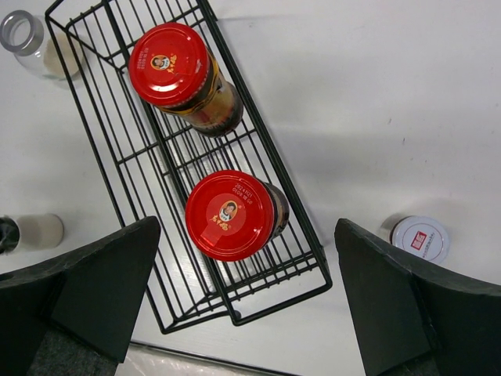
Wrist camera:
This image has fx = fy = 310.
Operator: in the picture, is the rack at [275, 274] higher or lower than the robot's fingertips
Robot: lower
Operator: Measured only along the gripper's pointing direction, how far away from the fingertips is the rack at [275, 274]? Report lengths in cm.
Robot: 12.1 cm
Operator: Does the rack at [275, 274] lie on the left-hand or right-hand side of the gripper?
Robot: right
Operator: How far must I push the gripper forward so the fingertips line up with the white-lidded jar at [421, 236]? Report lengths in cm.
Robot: 10.6 cm
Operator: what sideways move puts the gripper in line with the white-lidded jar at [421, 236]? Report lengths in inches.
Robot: right 7.9 in
